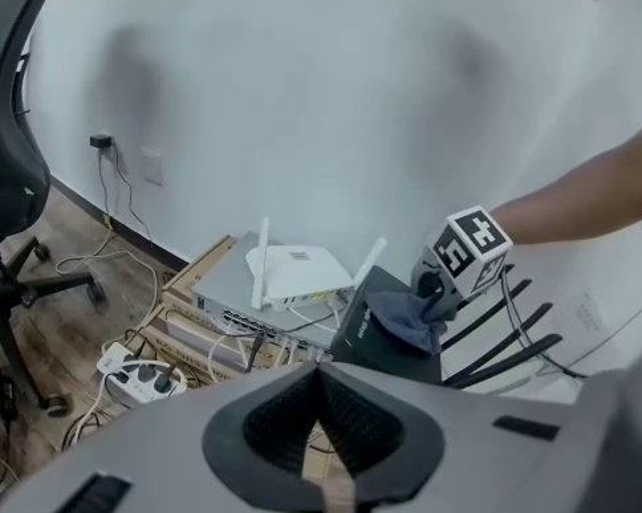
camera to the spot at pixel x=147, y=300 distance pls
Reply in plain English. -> The depth is 53.4 centimeters.
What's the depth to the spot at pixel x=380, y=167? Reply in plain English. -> The camera is 37.5 centimeters from the spot at pixel x=380, y=167.
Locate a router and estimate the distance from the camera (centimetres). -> x=369, y=321, 28.6 centimeters
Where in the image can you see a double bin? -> I don't see any double bin in this image.
